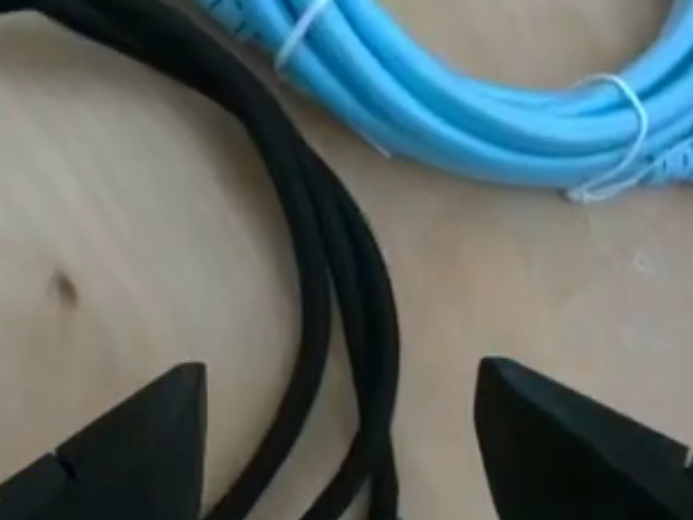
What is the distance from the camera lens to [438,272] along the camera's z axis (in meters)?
0.150

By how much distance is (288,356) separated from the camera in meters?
0.136

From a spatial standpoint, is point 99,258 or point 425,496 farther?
point 425,496

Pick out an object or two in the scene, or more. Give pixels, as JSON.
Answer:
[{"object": "light-blue cable coil", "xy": [516, 44]}, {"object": "black cable", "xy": [17, 258]}]

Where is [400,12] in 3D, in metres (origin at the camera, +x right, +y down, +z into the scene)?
(0.010, -0.051, 0.151)

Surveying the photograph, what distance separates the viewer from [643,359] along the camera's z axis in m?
0.168

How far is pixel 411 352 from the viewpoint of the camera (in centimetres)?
14.6

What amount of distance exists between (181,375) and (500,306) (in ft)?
0.265

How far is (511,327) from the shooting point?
0.511 feet

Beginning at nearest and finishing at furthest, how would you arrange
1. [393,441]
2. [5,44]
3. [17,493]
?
[17,493], [5,44], [393,441]

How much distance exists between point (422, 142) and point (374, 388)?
4.5cm

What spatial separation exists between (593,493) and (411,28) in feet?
0.342

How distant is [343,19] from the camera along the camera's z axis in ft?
0.411

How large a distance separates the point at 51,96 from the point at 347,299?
2.49 inches

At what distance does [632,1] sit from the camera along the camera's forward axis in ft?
0.581

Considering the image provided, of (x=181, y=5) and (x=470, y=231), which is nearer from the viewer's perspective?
(x=181, y=5)

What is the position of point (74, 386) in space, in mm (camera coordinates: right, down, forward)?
(-46, 21, 120)

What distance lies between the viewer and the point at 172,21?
4.73 inches
